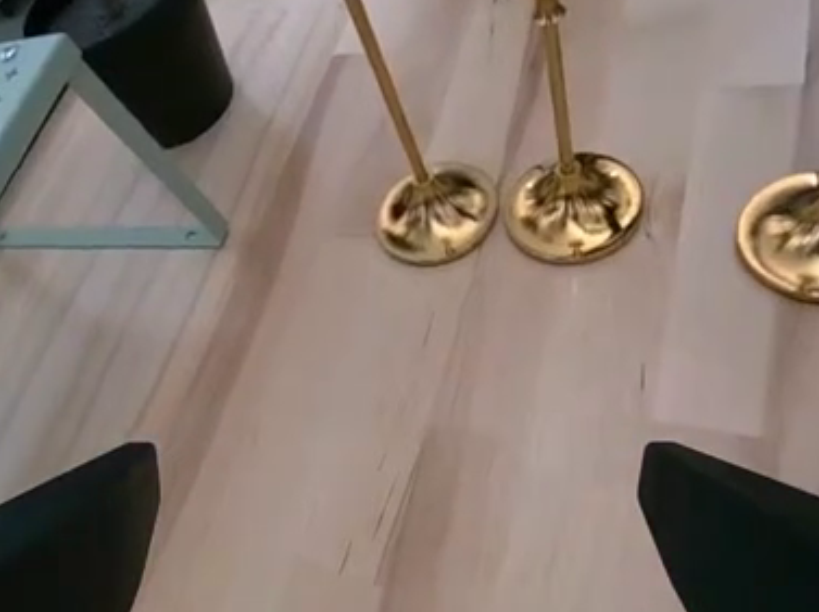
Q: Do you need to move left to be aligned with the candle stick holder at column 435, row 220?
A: no
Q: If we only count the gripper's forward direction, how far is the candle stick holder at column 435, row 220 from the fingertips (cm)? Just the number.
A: 27.5
